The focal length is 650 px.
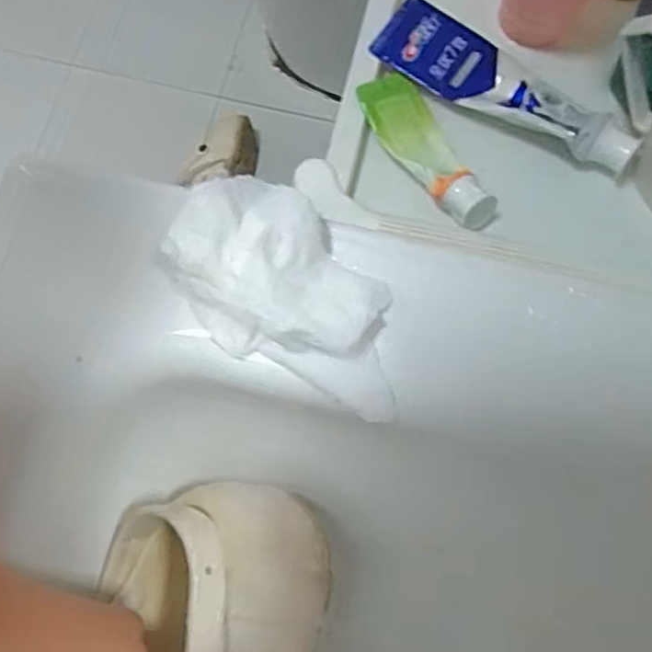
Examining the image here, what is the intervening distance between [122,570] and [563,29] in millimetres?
446

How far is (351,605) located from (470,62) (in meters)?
0.372

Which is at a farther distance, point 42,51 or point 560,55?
point 42,51

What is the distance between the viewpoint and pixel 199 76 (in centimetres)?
132.7

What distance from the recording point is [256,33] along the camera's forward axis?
4.228 ft

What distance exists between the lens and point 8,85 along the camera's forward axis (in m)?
1.434

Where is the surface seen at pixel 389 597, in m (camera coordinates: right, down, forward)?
(0.039, 0.165, 0.392)

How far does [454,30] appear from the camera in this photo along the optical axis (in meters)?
0.460

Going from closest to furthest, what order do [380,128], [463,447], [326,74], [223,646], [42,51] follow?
[223,646]
[463,447]
[380,128]
[326,74]
[42,51]

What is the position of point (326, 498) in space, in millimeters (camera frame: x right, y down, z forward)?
(0, 101, 383)

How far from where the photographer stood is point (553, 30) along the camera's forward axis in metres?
0.459

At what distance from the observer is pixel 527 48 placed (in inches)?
18.45

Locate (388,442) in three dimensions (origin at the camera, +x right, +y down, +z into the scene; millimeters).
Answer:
(33, 62, 345)

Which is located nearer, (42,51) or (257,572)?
(257,572)

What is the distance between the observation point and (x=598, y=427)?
12.72 inches

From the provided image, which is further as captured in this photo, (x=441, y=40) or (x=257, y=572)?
(x=441, y=40)

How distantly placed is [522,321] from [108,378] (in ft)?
0.677

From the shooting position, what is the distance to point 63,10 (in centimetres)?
143.3

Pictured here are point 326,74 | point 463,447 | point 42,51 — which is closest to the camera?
point 463,447

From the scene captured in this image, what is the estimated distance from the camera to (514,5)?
17.71 inches

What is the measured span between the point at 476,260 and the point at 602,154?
17.5 cm

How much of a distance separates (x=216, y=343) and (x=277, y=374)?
3.3cm

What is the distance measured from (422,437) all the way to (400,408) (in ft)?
0.077
